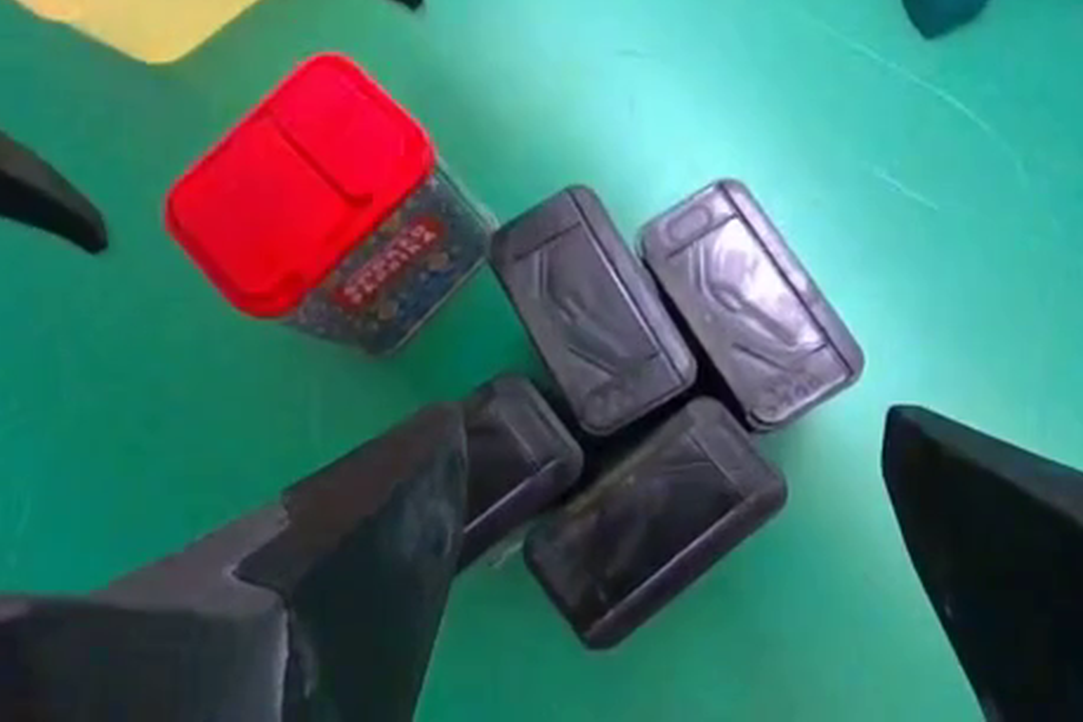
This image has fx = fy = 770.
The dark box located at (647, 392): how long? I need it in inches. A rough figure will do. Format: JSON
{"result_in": 2}
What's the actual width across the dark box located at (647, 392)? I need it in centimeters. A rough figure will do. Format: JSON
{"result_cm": 3}
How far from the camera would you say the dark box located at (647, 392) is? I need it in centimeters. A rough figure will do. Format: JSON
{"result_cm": 18}
